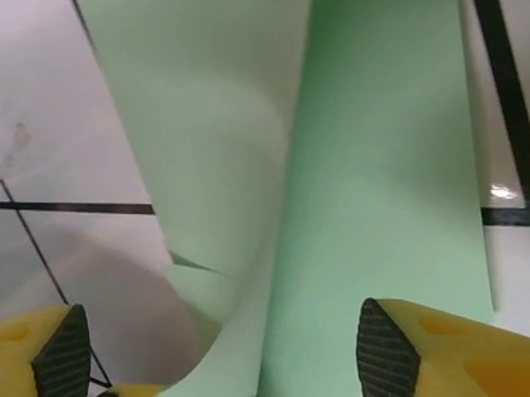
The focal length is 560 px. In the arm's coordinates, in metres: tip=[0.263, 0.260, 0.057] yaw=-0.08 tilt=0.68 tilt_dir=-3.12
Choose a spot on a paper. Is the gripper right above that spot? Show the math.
Paper: pixel (325, 148)
Where the gripper would land: (349, 196)
Offset right in the picture: about -0.006 m
Offset up in the picture: about 0.011 m
Picture right, in the arm's axes = (cos(yaw), sin(yaw)) = (cos(-0.08), sin(-0.08)) = (0.997, -0.080)
Picture up, in the arm's axes = (-sin(yaw), cos(yaw)) = (0.080, 0.997)
Move = offset right * picture right + offset up * picture up = -0.006 * (0.997, -0.080) + 0.011 * (0.080, 0.997) = (-0.005, 0.011) m
Goal = tip + move = (0.263, 0.260) + (-0.005, 0.011) = (0.258, 0.271) m
Distance to move = sqrt((-0.005)^2 + 0.011^2) = 0.012 m
Lined up (within 0.02 m)? 0.012 < 0.02, so yes
